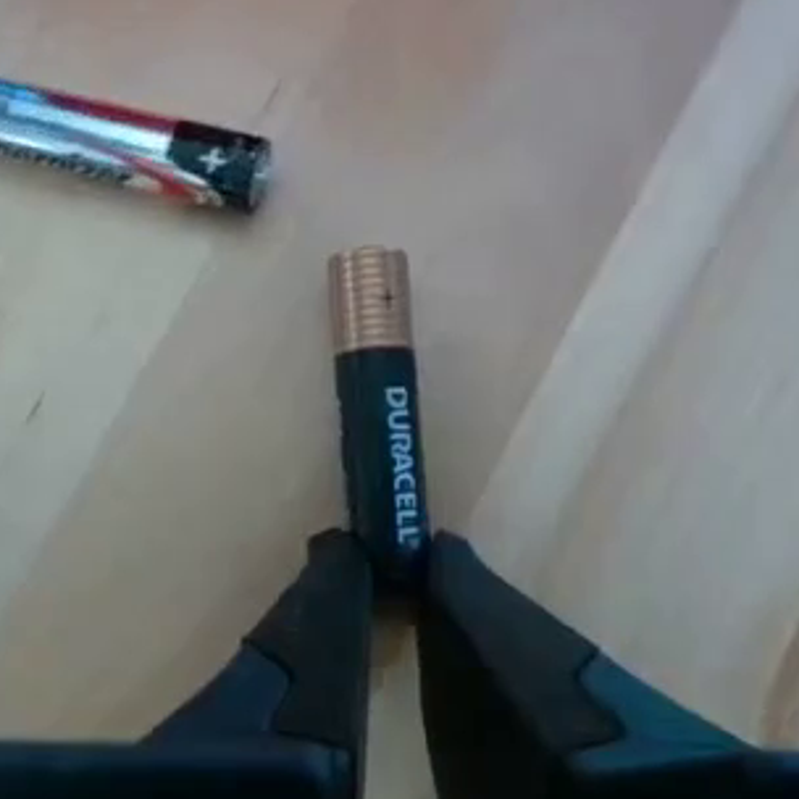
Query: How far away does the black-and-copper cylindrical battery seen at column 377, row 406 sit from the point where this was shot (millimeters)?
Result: Estimated at 93 millimeters.
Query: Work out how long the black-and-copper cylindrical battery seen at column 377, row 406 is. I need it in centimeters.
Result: Best guess, 3.8 centimeters.
